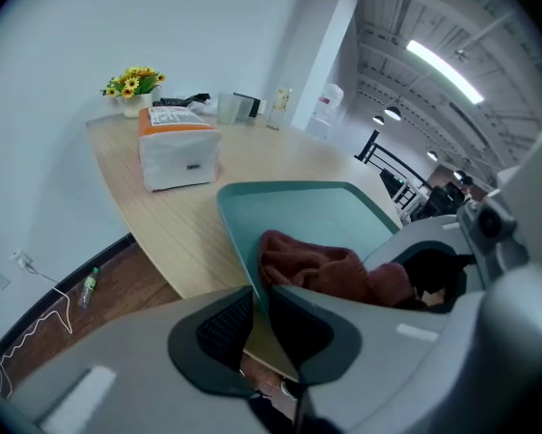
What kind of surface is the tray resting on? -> It is resting on a light wood-coloured tabletop.
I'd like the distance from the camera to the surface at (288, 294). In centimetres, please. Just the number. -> 9.1
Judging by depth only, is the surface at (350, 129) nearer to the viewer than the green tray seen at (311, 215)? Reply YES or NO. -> NO
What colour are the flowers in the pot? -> The flowers are yellow.
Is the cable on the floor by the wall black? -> No, the cable is white.
